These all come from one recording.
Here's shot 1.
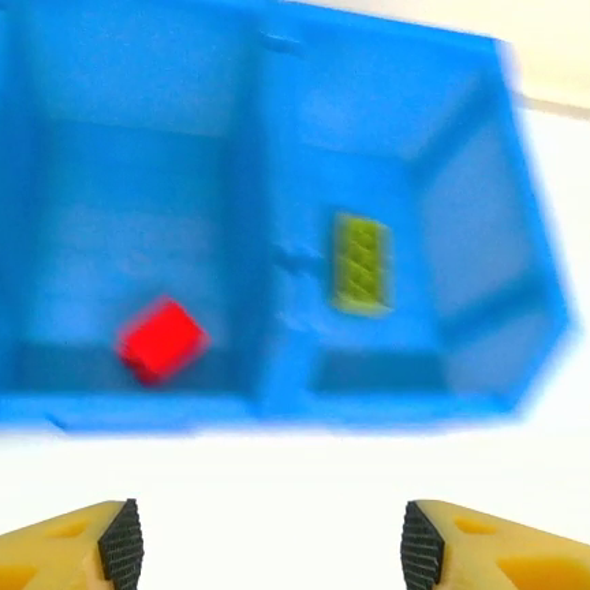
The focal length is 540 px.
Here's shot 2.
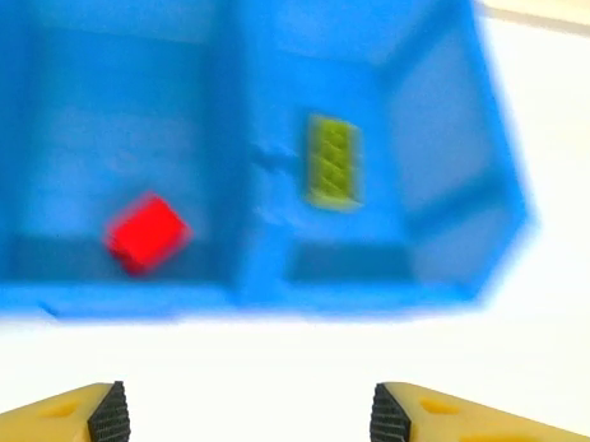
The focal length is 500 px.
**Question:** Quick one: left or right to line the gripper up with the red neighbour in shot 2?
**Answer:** Left.

